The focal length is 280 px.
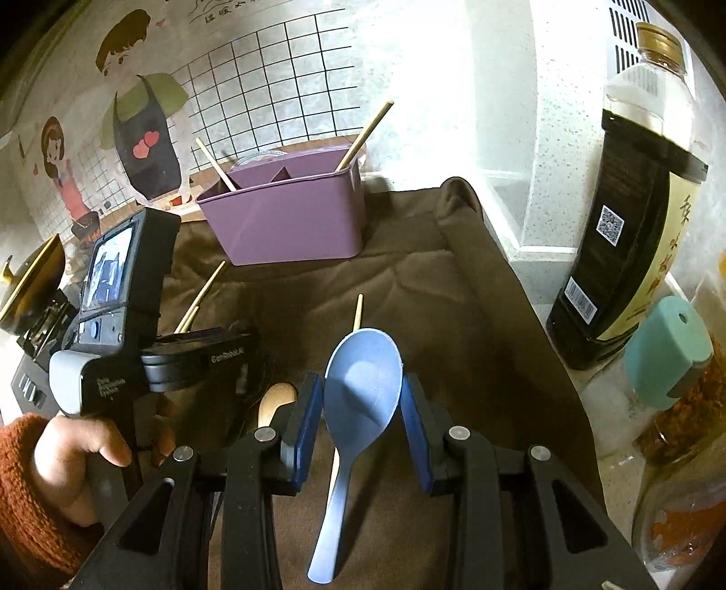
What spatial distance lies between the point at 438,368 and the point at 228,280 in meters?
0.259

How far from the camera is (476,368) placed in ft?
0.631

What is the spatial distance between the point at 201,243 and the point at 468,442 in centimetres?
45.1

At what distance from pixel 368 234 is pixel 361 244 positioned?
2.1 centimetres

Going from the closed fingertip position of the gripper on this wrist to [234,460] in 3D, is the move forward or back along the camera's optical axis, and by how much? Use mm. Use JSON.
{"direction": "back", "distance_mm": 65}

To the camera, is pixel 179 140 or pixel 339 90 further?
pixel 179 140

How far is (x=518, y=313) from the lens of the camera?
0.572 feet

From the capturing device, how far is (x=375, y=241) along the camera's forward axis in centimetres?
31.6

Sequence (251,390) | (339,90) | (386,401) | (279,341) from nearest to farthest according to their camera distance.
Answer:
(386,401) → (251,390) → (279,341) → (339,90)

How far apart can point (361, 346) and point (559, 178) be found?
19.7 centimetres

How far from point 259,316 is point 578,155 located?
1.052ft

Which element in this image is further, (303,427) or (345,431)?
(345,431)

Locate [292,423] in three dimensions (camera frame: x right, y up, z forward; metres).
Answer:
(-0.023, -0.038, 0.085)

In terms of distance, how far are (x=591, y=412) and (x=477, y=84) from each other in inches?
14.01

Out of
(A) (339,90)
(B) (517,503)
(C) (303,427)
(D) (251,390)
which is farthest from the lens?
(A) (339,90)

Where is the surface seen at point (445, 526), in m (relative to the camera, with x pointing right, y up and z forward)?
(0.049, -0.129, 0.122)

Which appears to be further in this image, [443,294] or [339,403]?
[443,294]

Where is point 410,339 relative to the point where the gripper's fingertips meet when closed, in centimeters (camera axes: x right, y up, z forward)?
(3.9, 1.1, 9.4)

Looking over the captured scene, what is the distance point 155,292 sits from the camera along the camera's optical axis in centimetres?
11.8

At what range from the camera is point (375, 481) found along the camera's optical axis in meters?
0.151

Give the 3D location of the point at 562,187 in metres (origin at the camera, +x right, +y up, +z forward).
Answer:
(0.160, 0.095, 0.164)

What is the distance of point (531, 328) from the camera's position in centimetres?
16.3

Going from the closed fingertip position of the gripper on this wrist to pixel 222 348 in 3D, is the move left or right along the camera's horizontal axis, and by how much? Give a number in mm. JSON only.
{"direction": "left", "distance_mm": 81}

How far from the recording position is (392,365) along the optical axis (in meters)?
0.117

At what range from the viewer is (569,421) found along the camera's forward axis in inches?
4.65

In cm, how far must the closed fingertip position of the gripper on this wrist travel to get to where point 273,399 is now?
10.4

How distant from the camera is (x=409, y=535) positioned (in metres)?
0.122
